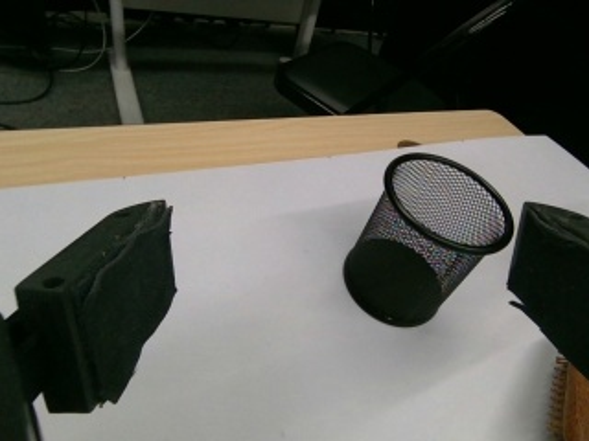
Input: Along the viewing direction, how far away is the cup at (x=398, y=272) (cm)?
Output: The camera is 26.9 centimeters from the cup at (x=398, y=272).
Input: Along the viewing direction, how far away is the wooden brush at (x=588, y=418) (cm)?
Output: The camera is 24.0 centimeters from the wooden brush at (x=588, y=418).
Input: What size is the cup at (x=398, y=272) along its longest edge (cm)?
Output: I'd put the cup at (x=398, y=272) at 12.7 centimeters.
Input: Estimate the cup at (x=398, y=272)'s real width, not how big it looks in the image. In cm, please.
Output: 7.7 centimeters
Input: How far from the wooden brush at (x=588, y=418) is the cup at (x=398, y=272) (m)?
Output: Around 0.142 meters.
